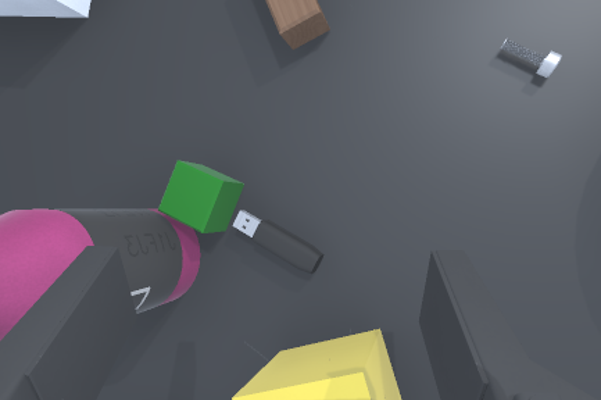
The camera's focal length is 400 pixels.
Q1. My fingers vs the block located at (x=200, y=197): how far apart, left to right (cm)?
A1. Left: 4.1 cm.

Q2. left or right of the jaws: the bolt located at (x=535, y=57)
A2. Right.

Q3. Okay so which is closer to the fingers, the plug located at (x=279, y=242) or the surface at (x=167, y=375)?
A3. The plug located at (x=279, y=242).

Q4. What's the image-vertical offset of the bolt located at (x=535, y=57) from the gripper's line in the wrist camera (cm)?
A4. Up: 3.8 cm.

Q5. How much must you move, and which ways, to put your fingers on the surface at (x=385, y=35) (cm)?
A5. Right: 4.1 cm, up: 4.2 cm and forward: 11.5 cm.

